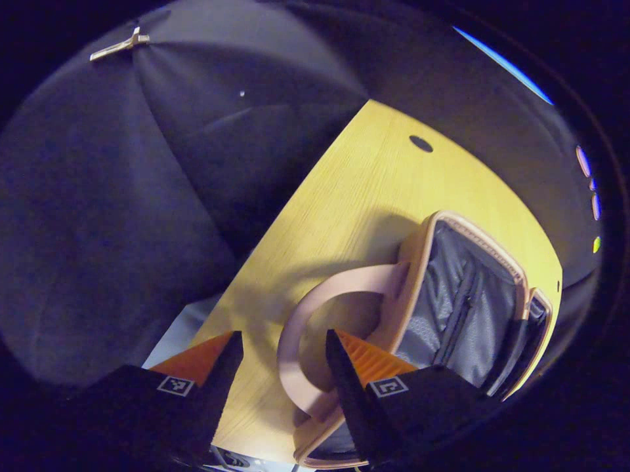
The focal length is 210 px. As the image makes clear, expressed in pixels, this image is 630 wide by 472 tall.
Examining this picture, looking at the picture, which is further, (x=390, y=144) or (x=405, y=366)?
(x=390, y=144)

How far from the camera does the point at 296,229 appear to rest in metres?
0.185

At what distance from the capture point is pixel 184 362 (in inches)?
2.89

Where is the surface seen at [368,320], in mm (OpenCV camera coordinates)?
(49, 83, 165)

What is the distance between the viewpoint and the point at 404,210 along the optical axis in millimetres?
228

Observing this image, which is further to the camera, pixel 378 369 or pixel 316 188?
pixel 316 188

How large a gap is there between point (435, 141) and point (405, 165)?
172mm

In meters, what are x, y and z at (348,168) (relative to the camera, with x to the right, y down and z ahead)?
(0.042, -0.090, 0.237)

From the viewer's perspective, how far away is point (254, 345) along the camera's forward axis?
135 millimetres

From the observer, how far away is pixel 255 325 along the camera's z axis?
0.142 m

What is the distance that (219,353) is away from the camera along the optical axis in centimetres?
9.2

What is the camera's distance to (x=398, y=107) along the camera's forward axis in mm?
357

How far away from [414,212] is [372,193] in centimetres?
5.9

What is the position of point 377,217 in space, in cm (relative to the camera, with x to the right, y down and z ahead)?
(6.6, -2.2, 21.3)

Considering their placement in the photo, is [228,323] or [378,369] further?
[228,323]

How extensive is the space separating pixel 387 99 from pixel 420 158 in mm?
203

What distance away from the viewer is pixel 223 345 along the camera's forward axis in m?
0.101

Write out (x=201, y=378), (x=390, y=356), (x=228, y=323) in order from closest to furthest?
(x=201, y=378) → (x=390, y=356) → (x=228, y=323)

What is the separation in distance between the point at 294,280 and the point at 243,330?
61mm

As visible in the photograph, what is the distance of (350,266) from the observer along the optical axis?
0.182m

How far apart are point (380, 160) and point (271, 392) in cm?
31.5

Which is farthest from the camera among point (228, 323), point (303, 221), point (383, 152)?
point (383, 152)

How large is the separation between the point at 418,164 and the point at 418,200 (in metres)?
0.090
